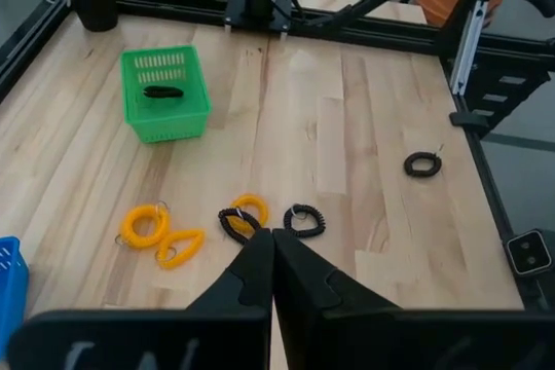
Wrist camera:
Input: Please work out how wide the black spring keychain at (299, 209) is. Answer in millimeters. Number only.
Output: 51
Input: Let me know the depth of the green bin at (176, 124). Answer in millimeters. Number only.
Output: 450
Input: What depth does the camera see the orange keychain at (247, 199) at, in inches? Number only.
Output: 16.9
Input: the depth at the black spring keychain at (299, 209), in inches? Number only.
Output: 16.8
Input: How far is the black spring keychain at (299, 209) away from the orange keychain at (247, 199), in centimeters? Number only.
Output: 6.8
